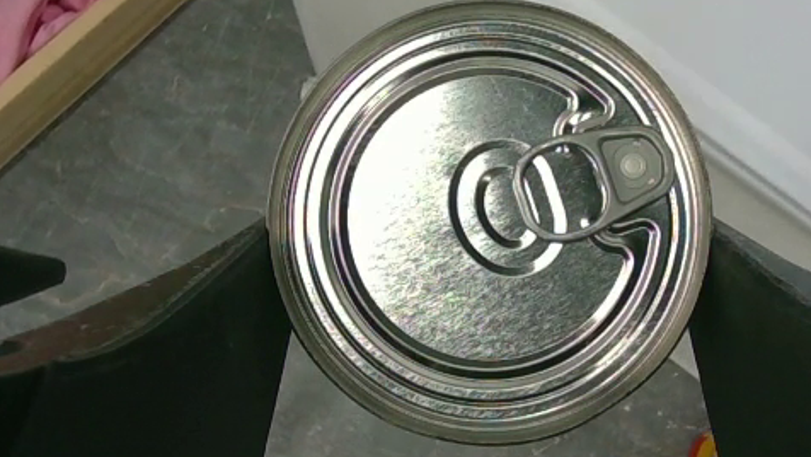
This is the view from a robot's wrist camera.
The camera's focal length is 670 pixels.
Q1. 6.1 inches of clearance, enough for the tall can seen at (x=491, y=219)? True or false?
A1. true

Q2. Range to the tall can seen at (x=491, y=219)? Answer in inches. Tell me briefly.
A2. Looks like 5.0 inches.

